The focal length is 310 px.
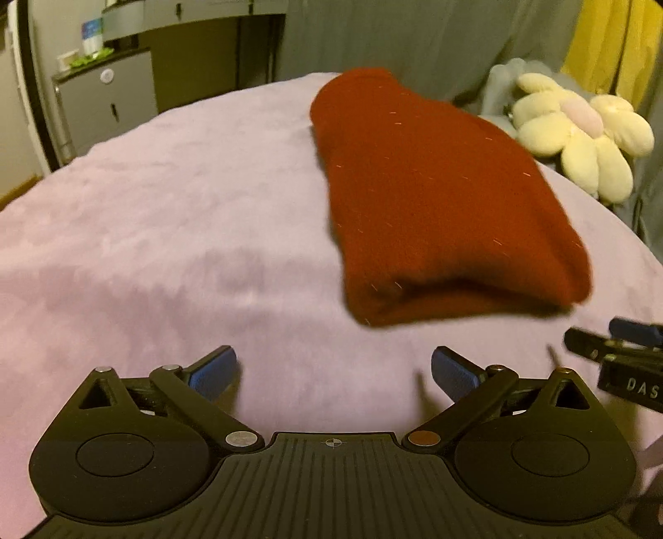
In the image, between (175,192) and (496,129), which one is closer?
(175,192)

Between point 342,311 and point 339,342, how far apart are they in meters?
0.021

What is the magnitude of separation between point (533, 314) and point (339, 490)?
23.0 cm

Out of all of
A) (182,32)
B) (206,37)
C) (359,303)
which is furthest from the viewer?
(206,37)

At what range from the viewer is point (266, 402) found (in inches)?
5.86

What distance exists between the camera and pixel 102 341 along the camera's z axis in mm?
151

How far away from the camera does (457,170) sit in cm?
18.5

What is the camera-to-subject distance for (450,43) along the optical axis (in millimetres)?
874

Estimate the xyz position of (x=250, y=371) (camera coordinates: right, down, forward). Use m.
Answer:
(-0.045, 0.052, 0.159)

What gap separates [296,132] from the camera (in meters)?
0.349

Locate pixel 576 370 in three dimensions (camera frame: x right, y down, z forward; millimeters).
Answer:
(192, 75, 179)

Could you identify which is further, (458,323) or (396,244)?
(458,323)

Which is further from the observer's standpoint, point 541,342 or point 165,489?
point 541,342

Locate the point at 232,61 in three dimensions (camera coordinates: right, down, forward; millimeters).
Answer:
(-620, -1314, 1502)

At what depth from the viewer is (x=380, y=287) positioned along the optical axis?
16.1 cm

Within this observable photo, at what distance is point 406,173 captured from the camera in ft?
0.592

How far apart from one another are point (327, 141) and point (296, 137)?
108mm

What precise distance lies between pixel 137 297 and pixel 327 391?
13.5 cm

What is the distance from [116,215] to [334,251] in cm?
19.4

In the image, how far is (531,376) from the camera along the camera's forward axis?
0.175 metres

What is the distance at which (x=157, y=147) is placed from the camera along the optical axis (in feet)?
0.978

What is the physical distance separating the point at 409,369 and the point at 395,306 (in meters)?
0.039

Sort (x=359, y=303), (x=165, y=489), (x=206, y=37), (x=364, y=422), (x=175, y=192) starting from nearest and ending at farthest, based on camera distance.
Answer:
1. (x=165, y=489)
2. (x=364, y=422)
3. (x=359, y=303)
4. (x=175, y=192)
5. (x=206, y=37)
